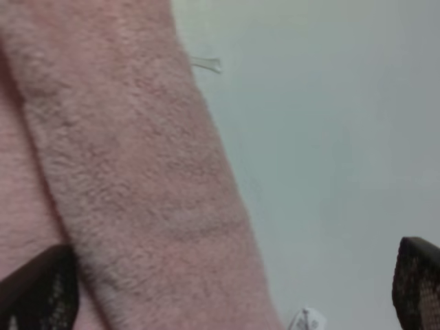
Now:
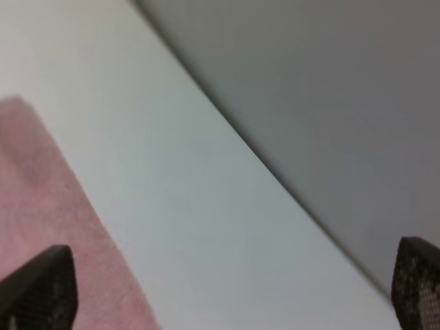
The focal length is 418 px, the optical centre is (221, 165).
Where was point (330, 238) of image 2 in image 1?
out of view
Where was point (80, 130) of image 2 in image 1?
out of view
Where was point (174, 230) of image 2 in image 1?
[378, 108]
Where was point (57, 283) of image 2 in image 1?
on the gripper
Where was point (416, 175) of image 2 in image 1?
out of view
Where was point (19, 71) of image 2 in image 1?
out of view
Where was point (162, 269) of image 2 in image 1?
[356, 150]
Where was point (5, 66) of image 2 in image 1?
out of view
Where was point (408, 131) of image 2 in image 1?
out of view
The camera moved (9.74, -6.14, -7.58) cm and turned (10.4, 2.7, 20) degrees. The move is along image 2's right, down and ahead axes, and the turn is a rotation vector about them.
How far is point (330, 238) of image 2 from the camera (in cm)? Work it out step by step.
In image 1: out of view, so can't triangulate
Depth: about 36.6 cm
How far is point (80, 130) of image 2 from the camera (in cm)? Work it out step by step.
In image 1: out of view, so can't triangulate
Depth: about 31.0 cm
